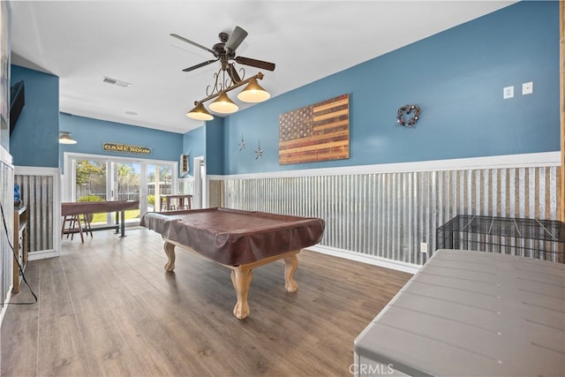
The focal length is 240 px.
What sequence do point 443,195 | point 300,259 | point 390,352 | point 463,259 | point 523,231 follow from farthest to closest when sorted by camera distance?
point 300,259, point 443,195, point 523,231, point 463,259, point 390,352

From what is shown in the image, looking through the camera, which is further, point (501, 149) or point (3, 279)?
point (501, 149)

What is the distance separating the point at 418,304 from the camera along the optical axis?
0.93 meters

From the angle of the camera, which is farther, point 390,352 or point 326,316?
point 326,316

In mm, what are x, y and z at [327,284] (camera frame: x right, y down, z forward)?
(486, 1050, 2639)

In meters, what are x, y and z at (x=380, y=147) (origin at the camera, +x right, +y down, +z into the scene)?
(1.36, -0.58, 3.37)

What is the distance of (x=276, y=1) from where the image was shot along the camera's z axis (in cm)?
237

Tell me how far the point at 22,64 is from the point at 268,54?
11.7 ft

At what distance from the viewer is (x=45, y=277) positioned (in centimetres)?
284

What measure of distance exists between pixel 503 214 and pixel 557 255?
507 mm

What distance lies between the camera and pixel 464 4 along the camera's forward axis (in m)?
2.42

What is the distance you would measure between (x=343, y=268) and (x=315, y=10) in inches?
118

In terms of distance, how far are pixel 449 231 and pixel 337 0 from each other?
257 centimetres

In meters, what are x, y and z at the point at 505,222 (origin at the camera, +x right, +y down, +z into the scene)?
(2.13, 0.33, 2.31)

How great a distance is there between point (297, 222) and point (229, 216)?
1170 mm

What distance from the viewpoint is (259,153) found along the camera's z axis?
17.3 feet

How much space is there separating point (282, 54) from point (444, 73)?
79.8 inches

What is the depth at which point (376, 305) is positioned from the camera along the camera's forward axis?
7.15ft

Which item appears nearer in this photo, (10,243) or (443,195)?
(10,243)

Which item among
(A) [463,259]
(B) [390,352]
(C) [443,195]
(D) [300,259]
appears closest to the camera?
(B) [390,352]

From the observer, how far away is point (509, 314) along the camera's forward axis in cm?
85

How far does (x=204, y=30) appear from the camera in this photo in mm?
2777

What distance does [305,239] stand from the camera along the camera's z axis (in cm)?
221
